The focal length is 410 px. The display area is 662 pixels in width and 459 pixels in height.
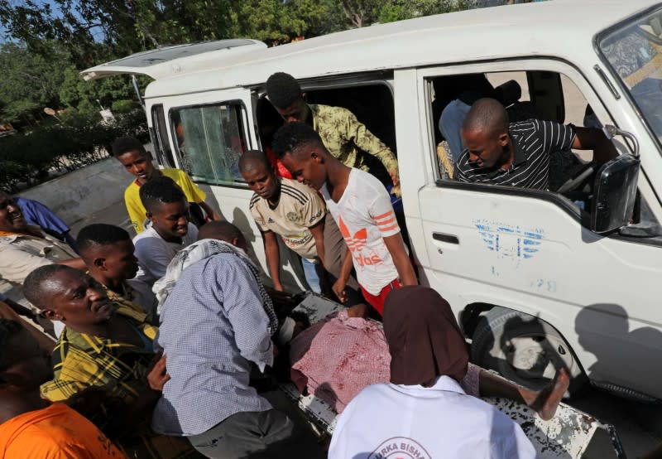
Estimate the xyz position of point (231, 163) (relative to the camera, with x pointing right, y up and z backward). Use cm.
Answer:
(-86, 56, -353)

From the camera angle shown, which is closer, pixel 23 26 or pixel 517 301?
pixel 517 301

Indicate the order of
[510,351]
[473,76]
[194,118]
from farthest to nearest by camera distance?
[194,118], [473,76], [510,351]

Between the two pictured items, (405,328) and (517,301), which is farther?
(517,301)

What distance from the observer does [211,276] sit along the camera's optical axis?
193 cm

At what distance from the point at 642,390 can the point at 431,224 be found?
130 cm

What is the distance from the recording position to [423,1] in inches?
726

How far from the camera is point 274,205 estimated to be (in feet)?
9.62

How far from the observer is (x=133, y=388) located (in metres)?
2.09

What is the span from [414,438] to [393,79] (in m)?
1.80

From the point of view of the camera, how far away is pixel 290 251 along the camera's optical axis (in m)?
3.56

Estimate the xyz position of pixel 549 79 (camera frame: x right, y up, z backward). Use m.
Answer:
(1.69, 1.16, -3.17)

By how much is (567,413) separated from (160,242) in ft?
8.51

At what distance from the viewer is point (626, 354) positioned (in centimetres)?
197

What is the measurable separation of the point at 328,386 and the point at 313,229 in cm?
119

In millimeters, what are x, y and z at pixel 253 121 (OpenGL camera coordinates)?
(-593, 827, -3152)

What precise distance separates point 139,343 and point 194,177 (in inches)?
81.2

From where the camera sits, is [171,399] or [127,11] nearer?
[171,399]

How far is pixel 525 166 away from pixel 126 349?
2308 mm

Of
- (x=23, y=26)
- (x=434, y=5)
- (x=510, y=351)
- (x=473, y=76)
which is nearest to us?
(x=510, y=351)

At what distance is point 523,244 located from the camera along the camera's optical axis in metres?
2.03

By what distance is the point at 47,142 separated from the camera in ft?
29.8

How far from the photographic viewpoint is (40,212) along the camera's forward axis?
3.94m
